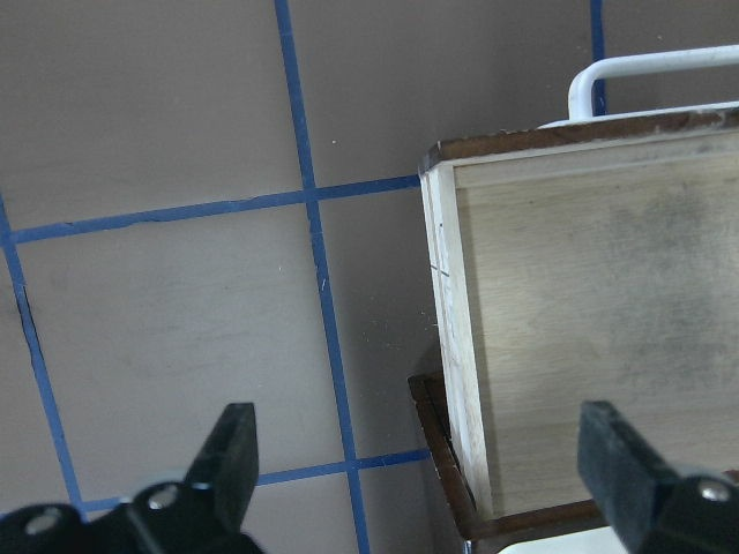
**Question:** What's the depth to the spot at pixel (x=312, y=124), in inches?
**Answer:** 16.6 in

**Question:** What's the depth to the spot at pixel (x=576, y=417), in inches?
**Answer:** 13.4 in

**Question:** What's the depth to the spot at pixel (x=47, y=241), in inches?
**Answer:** 16.7 in

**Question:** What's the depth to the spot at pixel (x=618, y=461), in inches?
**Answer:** 4.6 in

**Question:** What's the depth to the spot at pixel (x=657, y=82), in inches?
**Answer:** 17.1 in

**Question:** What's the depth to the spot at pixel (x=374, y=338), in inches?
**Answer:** 17.9 in

